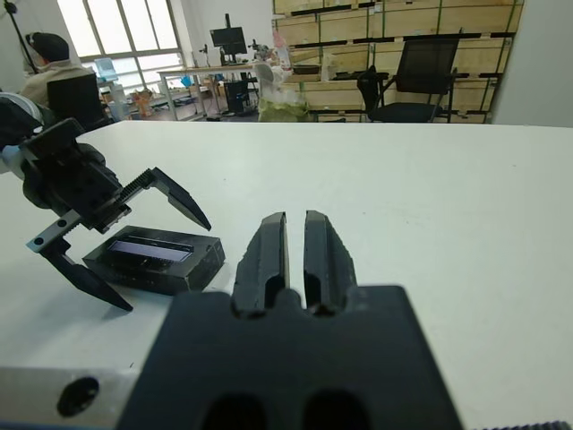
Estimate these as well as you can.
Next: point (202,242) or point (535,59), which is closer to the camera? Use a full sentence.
Measured from the camera, the closer of point (202,242) and point (535,59) is point (202,242).
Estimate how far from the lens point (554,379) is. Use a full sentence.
Point (554,379) is at a depth of 14.6 centimeters.
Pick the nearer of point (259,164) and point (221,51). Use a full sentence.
Between point (259,164) and point (221,51), the one more in the foreground is point (259,164).
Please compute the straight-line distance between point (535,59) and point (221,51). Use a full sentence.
The vector from point (535,59) to point (221,51) has a length of 326.3 centimeters.
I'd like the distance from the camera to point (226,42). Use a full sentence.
The camera is separated from point (226,42) by 336.6 centimeters.
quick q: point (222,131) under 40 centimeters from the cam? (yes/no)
No.
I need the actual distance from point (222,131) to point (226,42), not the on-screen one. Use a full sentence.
A straight line from point (222,131) to point (226,42) would be 347.3 centimeters long.
